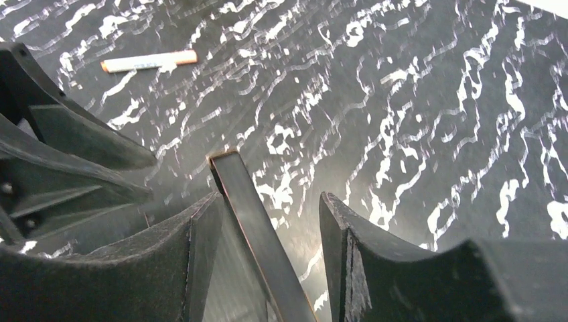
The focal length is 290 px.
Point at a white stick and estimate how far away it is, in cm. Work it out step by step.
Pixel: (126, 64)
Edge pixels: (102, 67), (196, 55)
Size in pixels = sqrt((196 - 102)^2 + (67 - 55)^2) = 95 px
Actual size: about 12.5 cm
Depth = focal length * actual size / size in pixels = 290 * 12.5 / 95 = 38.2 cm
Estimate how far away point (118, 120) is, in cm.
35.5
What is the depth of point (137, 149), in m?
0.240
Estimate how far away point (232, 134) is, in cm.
34.4
